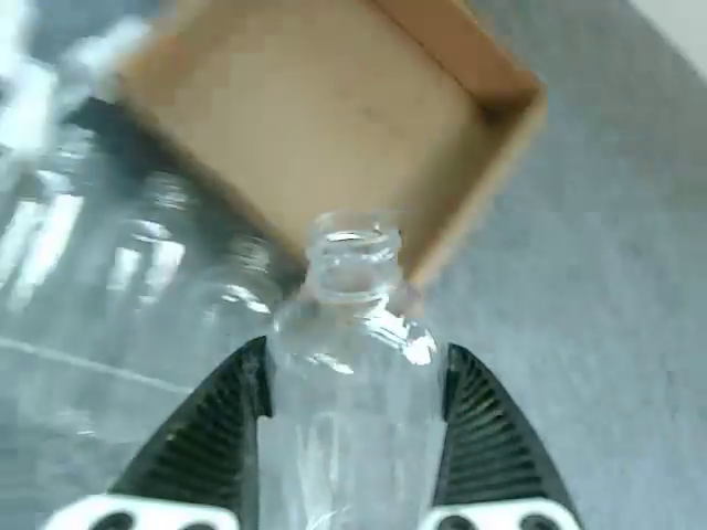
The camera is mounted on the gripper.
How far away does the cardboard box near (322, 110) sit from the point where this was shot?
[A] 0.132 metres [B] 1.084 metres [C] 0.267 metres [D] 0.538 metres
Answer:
[C]
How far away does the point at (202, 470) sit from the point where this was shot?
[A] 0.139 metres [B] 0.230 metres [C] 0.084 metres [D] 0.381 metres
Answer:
[C]
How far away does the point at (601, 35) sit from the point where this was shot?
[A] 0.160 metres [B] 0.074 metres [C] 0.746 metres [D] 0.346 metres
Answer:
[D]
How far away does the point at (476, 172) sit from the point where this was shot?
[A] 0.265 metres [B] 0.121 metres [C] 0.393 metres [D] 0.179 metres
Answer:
[A]
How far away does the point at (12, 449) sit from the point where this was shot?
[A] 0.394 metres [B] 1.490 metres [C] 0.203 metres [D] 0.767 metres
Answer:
[C]
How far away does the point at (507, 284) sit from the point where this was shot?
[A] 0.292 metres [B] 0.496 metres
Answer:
[A]
